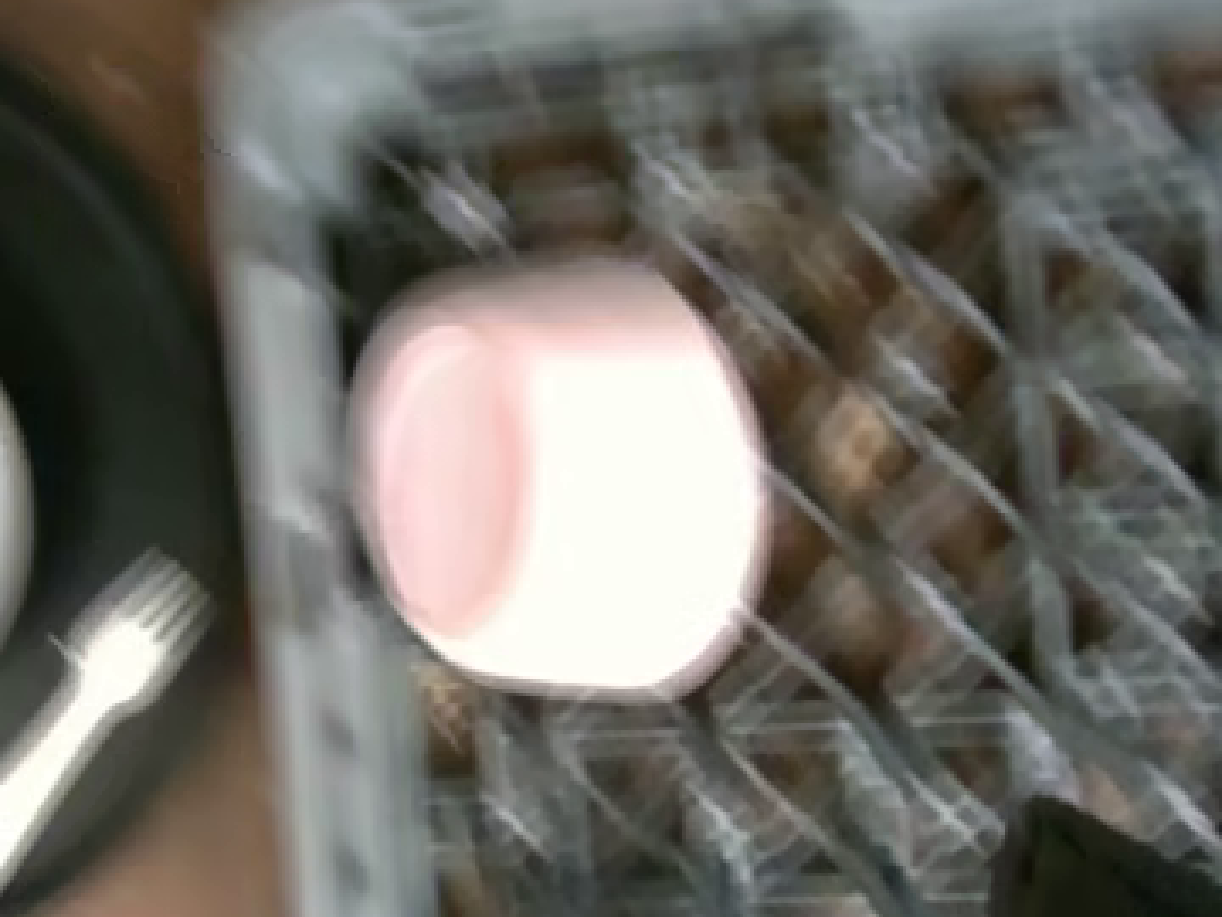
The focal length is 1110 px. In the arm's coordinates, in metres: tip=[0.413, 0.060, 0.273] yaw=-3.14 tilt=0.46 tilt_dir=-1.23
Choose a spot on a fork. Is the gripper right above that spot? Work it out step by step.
Fork: pixel (134, 633)
Spot straight below the gripper: (571, 594)
Gap right in the picture ≈ -0.161 m
Gap up in the picture ≈ -0.033 m
Picture right, in the arm's axes = (cos(yaw), sin(yaw)) = (cos(-3.14), sin(-3.14)) = (-1.000, -0.002)
Picture up, in the arm's axes = (-sin(yaw), cos(yaw)) = (0.002, -1.000)
Move = gap right × picture right + gap up × picture up = -0.161 × (-1.000, -0.002) + (-0.033) × (0.002, -1.000) = (0.161, 0.033) m
Target = tip + move = (0.413, 0.060) + (0.161, 0.033) = (0.574, 0.093) m
Length of the move = √(0.161² + 0.033²) = 0.164 m
Lined up (within 0.02 m)? 0.164 ≥ 0.02, so no
